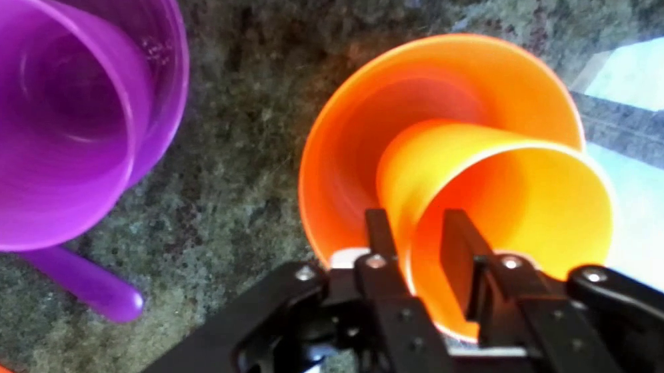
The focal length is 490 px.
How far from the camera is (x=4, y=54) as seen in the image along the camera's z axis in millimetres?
190

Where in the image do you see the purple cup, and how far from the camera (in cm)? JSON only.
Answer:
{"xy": [15, 125], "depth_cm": 19.4}

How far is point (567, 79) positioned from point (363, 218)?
122 millimetres

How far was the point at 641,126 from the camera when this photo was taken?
257mm

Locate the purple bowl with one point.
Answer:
[167, 90]

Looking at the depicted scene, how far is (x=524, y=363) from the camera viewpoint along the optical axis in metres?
0.09

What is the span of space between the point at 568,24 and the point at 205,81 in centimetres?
17.3

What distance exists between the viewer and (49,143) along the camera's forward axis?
0.670ft

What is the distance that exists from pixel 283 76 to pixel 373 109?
0.04 meters

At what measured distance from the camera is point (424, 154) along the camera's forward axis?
7.59 inches

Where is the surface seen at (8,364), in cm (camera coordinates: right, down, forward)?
(-17.2, 9.5, 25.6)

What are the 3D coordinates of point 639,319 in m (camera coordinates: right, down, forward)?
(0.067, 0.029, 0.107)

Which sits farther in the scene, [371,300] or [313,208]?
[313,208]

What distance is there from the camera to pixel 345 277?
0.423ft

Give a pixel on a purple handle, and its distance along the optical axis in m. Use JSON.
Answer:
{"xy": [89, 285], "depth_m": 0.239}

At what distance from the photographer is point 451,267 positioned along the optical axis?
6.32 inches

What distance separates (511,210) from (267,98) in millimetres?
124

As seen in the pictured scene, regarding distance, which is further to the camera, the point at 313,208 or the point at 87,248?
the point at 87,248

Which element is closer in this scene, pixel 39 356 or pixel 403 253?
pixel 403 253

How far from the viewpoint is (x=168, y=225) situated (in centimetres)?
24.2
